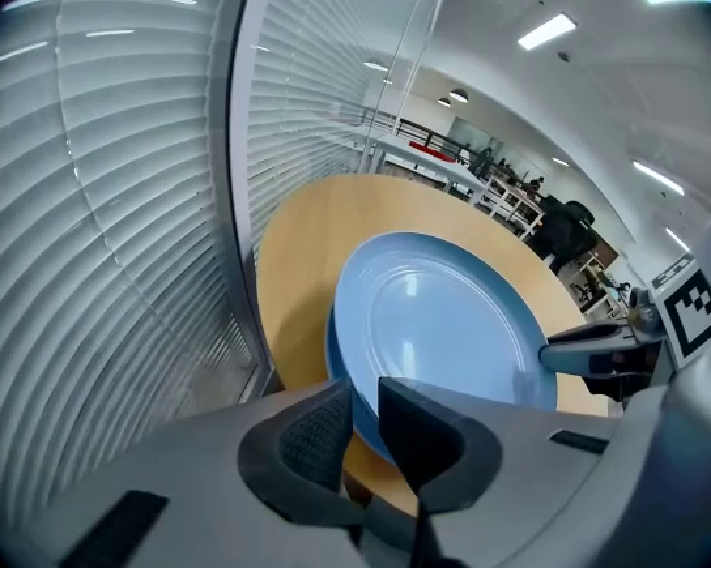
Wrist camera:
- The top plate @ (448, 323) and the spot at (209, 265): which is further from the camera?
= spot at (209, 265)
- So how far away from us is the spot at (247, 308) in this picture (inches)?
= 15.5
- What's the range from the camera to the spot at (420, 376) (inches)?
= 5.7
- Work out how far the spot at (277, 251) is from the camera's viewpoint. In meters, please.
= 0.288
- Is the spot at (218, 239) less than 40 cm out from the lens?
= Yes
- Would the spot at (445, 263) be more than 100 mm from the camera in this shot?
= Yes
